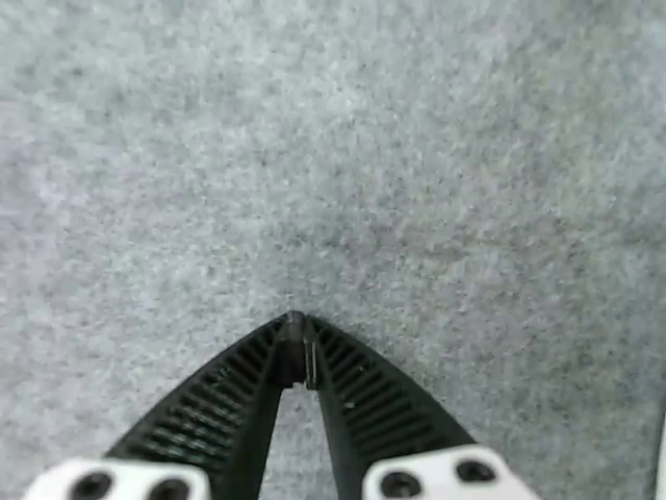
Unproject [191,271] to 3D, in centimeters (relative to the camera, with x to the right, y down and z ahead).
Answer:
(-3.3, 0.6, 11.9)

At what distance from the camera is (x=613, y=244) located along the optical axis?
0.398 ft

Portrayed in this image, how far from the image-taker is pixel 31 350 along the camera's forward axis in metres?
0.121

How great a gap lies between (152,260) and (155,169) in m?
0.023

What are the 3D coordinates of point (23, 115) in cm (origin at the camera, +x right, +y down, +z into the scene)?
(-7.0, -3.1, 11.1)

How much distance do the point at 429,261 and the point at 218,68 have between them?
2.74 inches

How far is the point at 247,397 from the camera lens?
0.311 ft

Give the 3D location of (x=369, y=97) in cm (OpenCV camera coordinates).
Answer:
(1.1, -3.6, 11.4)

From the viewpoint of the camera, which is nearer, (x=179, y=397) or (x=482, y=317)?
(x=179, y=397)

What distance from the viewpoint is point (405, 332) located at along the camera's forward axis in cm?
12.3

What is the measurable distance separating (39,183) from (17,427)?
0.064 metres

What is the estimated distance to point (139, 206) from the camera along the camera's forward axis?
4.56 inches

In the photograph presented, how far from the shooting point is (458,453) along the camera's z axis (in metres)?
0.078

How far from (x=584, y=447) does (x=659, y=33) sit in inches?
4.27

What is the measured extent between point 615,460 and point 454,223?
0.271 ft

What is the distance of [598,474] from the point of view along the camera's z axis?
13.2 cm

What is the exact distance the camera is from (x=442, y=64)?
113 mm

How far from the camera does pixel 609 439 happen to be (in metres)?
0.131

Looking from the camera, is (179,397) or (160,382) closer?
(179,397)

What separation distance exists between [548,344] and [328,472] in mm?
68
